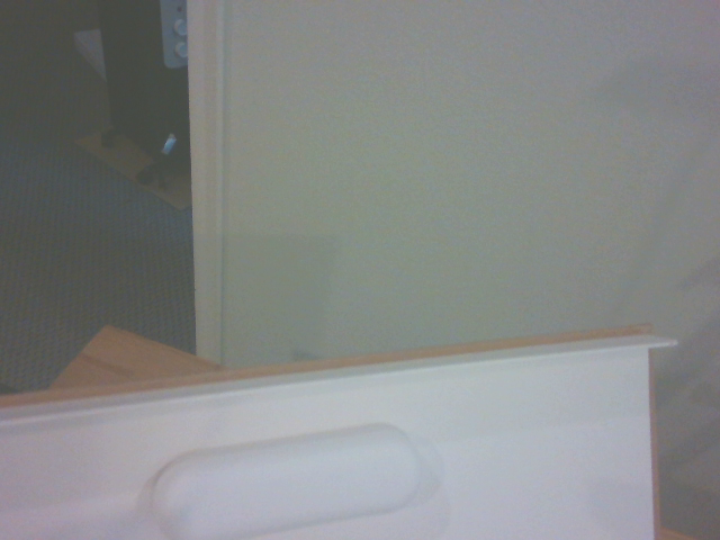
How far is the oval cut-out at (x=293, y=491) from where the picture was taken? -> Approximately 0.320 meters
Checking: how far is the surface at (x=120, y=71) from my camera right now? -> Approximately 2.093 meters
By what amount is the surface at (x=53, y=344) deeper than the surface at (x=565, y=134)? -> Approximately 0.991 meters
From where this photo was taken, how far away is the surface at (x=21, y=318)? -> Approximately 1.715 meters
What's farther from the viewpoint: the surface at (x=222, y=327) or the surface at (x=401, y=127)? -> The surface at (x=222, y=327)
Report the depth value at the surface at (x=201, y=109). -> Approximately 0.820 meters
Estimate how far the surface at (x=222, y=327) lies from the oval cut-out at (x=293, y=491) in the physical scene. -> Approximately 0.769 meters
